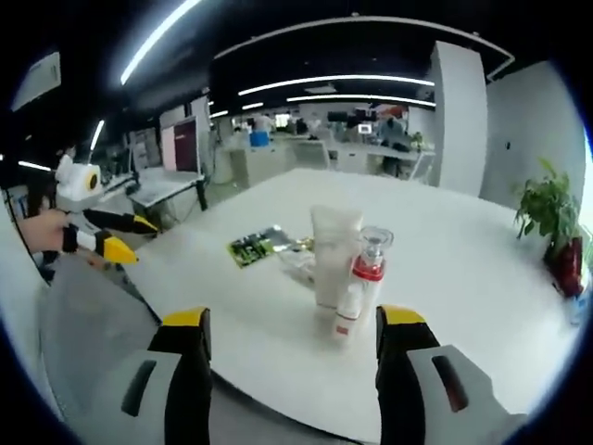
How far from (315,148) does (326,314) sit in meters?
1.970

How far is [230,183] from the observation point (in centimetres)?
375.9

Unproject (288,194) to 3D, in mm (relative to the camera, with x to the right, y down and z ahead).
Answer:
(-19, -128, 847)

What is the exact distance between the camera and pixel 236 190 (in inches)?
131.71

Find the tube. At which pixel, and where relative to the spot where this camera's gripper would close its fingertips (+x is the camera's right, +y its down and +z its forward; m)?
(331, 257), offset (0.036, -0.014, 0.110)

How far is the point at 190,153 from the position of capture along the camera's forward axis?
25.73 inches

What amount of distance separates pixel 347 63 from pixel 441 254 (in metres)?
4.378

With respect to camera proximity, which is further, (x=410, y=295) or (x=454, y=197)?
(x=454, y=197)

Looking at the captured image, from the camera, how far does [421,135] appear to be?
13.202 feet

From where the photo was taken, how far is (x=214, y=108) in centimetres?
453.9

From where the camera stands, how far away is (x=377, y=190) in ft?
2.798

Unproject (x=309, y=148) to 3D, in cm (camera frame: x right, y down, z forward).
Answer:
(17.8, -82.9, 206.4)

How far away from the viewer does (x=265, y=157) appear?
2853mm

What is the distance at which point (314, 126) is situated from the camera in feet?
15.622

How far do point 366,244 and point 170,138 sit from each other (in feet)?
2.924

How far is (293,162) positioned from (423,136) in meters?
4.025

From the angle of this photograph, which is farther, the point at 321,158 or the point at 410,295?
the point at 321,158

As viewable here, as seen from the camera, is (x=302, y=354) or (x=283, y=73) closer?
(x=302, y=354)
